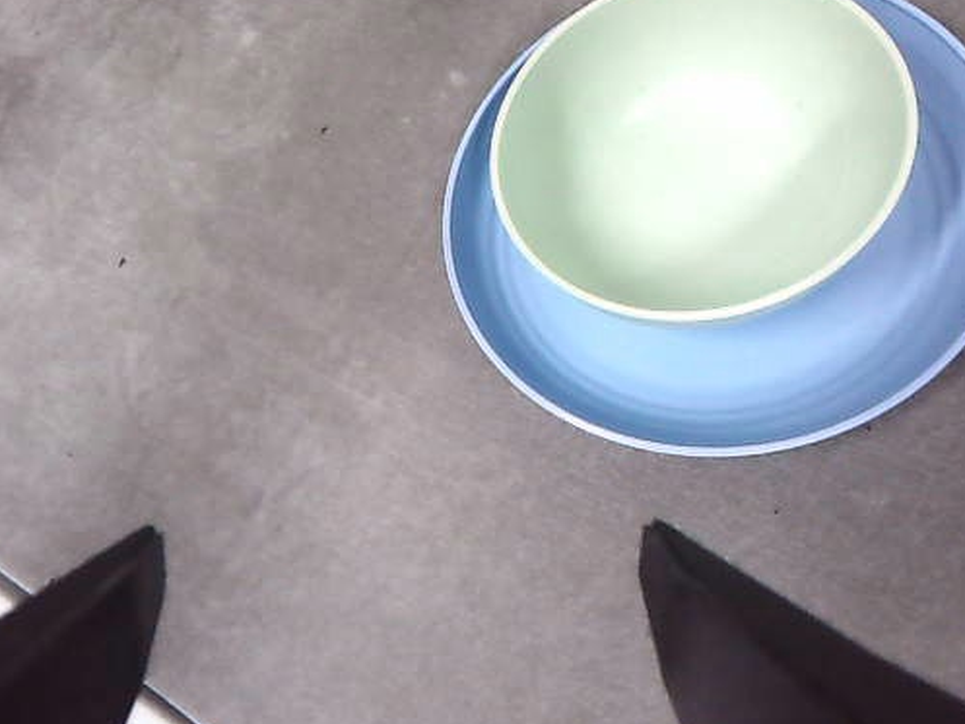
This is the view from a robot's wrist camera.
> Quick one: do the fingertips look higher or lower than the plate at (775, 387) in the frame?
lower
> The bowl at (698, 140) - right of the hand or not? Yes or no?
yes
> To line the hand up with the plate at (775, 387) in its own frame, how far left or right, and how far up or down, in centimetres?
right by 13.4 centimetres, then down by 5.7 centimetres
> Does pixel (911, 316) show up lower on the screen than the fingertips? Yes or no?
no
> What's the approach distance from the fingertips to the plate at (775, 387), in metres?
~0.185 metres
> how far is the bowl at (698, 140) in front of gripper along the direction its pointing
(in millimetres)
~264 millimetres
